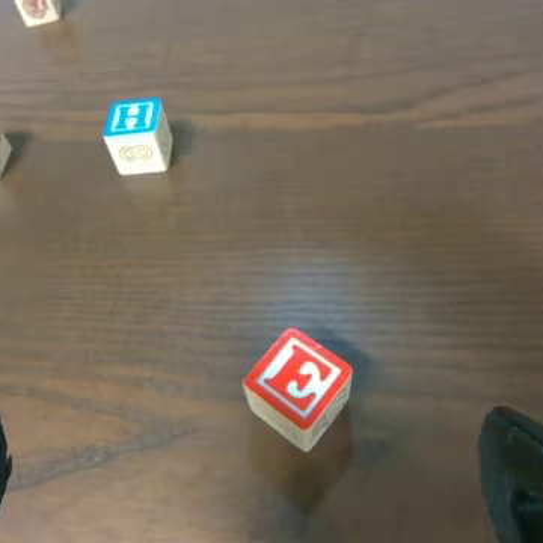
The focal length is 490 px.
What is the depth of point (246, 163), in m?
0.288
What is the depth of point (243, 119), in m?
0.310
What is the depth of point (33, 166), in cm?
31.2
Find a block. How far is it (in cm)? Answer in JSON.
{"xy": [138, 134], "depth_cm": 27.0}
